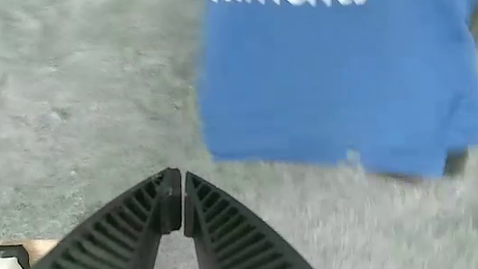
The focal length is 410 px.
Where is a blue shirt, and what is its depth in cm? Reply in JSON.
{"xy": [339, 53], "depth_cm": 21.3}
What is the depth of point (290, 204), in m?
0.269
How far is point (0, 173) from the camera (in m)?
0.238
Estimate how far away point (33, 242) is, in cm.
25.2
